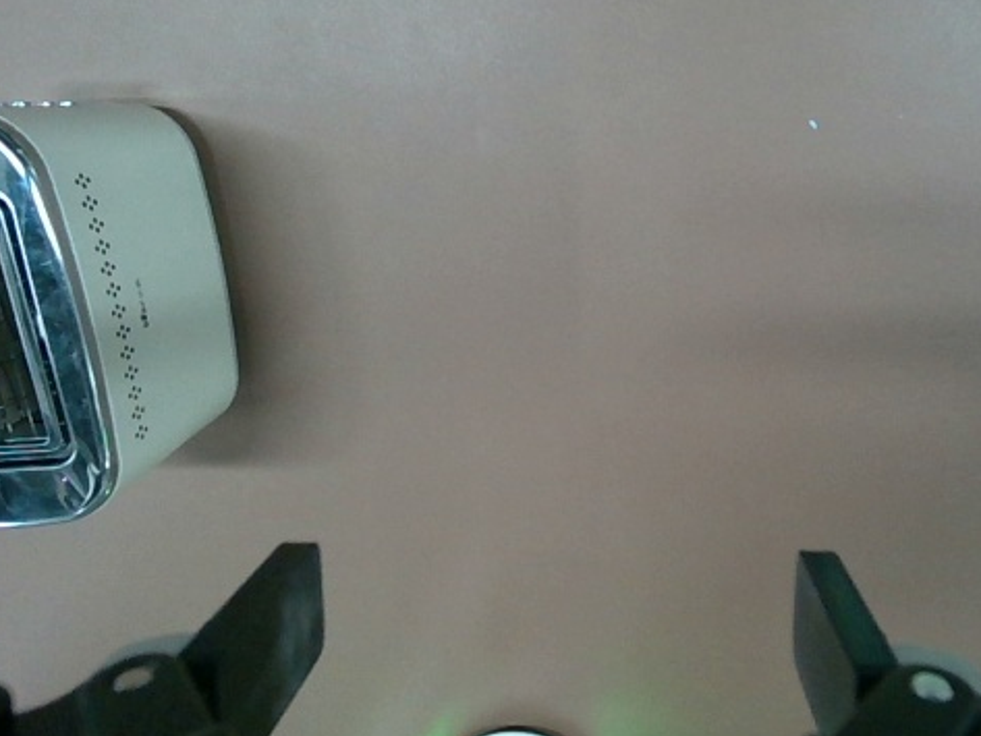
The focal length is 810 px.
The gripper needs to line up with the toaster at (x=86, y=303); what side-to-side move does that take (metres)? 0.290 metres left
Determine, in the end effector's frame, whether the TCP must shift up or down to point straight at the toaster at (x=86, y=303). up
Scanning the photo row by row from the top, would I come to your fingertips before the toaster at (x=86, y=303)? no
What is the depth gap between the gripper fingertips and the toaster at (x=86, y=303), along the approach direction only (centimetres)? 29.5 centimetres
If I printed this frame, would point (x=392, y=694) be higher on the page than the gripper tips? no
